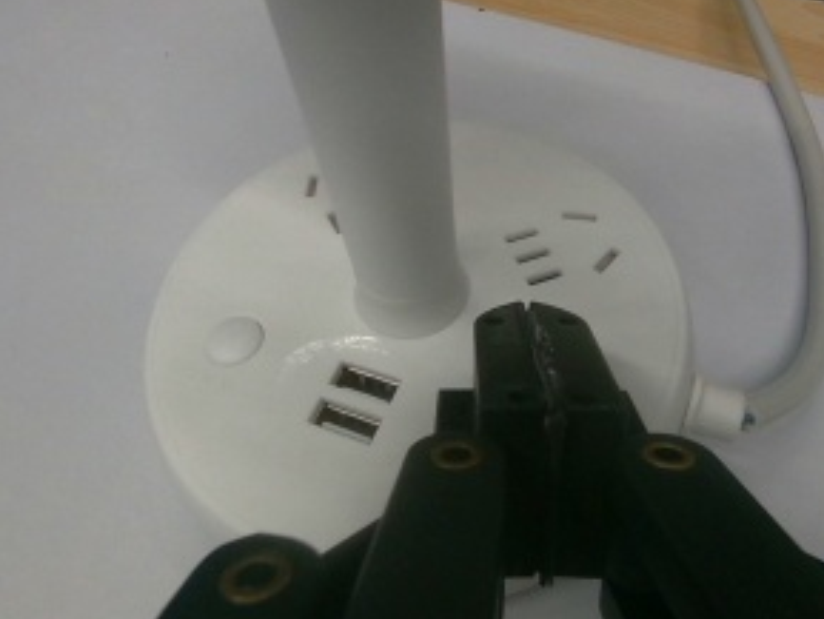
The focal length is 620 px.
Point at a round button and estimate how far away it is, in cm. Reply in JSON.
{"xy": [232, 338], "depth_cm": 13.0}
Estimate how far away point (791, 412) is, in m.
0.15
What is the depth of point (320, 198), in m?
0.15
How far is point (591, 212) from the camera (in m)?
0.14
